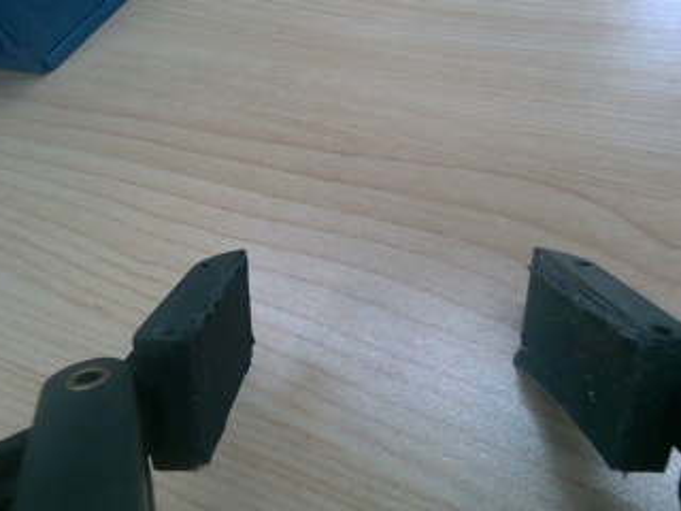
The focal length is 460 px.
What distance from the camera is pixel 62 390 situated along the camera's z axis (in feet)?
0.201

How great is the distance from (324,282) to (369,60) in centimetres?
9.6

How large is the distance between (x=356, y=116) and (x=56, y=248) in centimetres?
11.3

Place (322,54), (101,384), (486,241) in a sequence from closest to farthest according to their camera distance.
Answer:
(101,384)
(486,241)
(322,54)

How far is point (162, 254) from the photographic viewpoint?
0.147 metres

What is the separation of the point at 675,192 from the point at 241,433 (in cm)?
12.5

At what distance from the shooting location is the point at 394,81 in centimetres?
16.6

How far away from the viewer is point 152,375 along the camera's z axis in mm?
67

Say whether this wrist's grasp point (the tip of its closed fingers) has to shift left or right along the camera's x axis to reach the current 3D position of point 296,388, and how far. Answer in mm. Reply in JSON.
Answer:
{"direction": "left", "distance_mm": 21}

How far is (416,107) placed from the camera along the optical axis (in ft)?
0.514

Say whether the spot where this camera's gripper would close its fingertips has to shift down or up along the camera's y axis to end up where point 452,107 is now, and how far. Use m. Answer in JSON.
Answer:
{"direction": "up", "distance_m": 0.056}

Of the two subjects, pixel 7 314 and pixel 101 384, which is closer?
pixel 101 384

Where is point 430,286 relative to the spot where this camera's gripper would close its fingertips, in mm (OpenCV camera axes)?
(13, 2, 7)

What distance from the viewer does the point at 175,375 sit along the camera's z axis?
66 mm

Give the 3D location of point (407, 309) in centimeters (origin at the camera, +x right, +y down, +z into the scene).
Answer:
(1.7, 1.4, 11.8)

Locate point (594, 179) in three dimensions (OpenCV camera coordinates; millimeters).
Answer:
(70, -21, 125)

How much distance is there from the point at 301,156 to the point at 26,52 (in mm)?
165

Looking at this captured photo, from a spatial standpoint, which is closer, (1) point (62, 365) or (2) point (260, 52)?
(1) point (62, 365)

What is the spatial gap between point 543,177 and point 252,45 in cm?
13.9

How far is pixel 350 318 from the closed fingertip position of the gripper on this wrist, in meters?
0.015

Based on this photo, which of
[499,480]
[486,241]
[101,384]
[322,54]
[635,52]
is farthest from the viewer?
[322,54]

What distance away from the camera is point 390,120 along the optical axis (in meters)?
0.156

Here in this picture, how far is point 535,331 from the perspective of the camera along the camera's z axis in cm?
8.9

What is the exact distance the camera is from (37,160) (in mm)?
192

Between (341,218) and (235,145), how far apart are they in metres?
0.056

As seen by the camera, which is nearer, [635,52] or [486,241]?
[486,241]

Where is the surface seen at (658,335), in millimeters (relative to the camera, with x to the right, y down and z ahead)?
(43, 11, 61)
